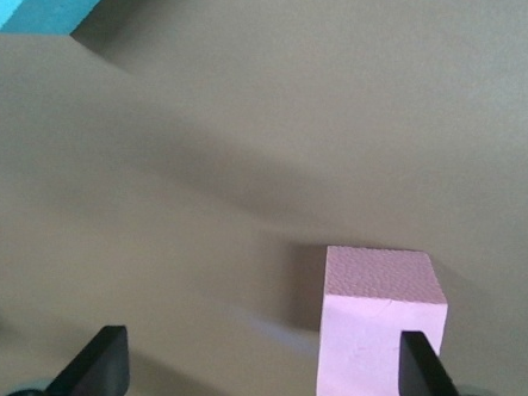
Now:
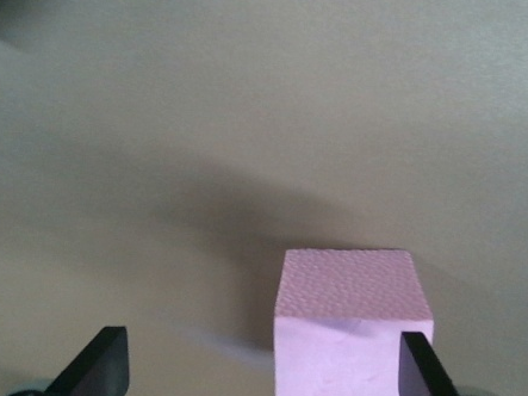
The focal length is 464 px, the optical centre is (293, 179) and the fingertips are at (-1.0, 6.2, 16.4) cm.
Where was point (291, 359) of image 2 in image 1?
[334, 329]
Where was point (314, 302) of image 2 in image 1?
[354, 286]
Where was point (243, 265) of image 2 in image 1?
[290, 257]
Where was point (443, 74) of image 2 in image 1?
[465, 113]
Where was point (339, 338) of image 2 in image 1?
[373, 314]
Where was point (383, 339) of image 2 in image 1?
[407, 317]
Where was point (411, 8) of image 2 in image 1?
[443, 62]
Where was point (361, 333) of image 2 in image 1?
[391, 311]
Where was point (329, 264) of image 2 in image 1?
[363, 258]
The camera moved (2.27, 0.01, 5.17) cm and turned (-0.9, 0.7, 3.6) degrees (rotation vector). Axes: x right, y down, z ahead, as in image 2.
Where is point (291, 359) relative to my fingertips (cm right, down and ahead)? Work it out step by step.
In image 1: (334, 329)
Lens distortion: small
With the camera's turn undone = (334, 329) rotated by (0.9, -0.7, -3.6) degrees = (337, 318)
Disparity in x = 337 - 291 = 46 px
Pixels from centre = 337 - 293 = 44 px
Depth = (focal length * move right - pixels from centre * move ahead) / disparity = (464 * 2.27 - 44 * 5.17) / 46 = (1053.28 - 227.48) / 46 = 825.8 / 46 = 18.0 cm
Right of the camera = (x - centre x) * depth / focal length = (291 - 293) * 18.0 / 464 = -0.1 cm
Down from the camera = (y - centre y) * depth / focal length = (359 - 179) * 18.0 / 464 = 7.0 cm
Offset = (right, down, depth) - fingertips = (-0.1, 7.0, 18.0) - (-1.0, 6.2, 16.4) = (0.9, 0.8, 1.6) cm
Would closing now pinch that exact spot? maybe
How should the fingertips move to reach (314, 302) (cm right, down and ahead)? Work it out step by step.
In image 1: (354, 286)
Lens distortion: small
With the camera's turn undone = (354, 286) rotated by (0.9, -0.7, -3.6) degrees = (354, 274)
Disparity in x = 354 - 314 = 40 px
Pixels from centre = 354 - 293 = 61 px
Depth = (focal length * move right - pixels from centre * move ahead) / disparity = (464 * 2.27 - 61 * 5.17) / 40 = (1053.28 - 315.37) / 40 = 737.91 / 40 = 18.4 cm
Right of the camera = (x - centre x) * depth / focal length = (314 - 293) * 18.4 / 464 = 0.8 cm
Down from the camera = (y - centre y) * depth / focal length = (302 - 179) * 18.4 / 464 = 4.9 cm
Offset = (right, down, depth) - fingertips = (0.8, 4.9, 18.4) - (-1.0, 6.2, 16.4) = (1.8, -1.3, 2.0) cm
Would closing now pinch that exact spot? no
